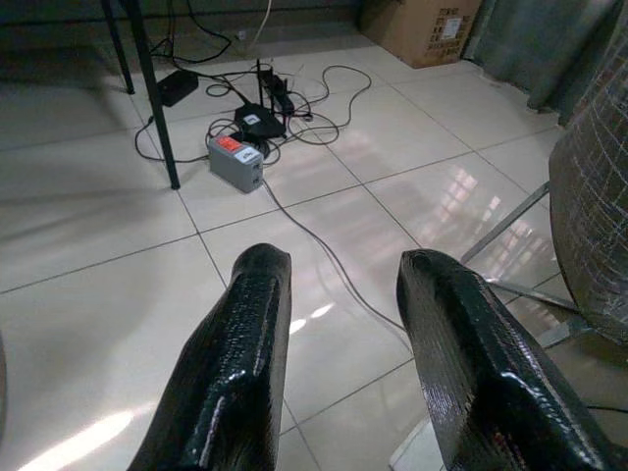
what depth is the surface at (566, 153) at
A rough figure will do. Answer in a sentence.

I'd estimate 0.62m.

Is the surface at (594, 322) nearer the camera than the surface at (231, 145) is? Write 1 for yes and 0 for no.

1

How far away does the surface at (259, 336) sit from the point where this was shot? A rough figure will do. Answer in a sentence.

Its depth is about 0.06m.

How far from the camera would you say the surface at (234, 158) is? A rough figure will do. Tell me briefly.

Roughly 1.10m from the viewpoint.

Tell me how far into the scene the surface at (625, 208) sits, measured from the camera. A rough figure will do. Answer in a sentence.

That's 0.47m.

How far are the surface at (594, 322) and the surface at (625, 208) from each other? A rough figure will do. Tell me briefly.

Roughly 0.18m in a straight line.

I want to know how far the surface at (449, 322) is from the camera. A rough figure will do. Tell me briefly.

Somewhere near 0.07m.

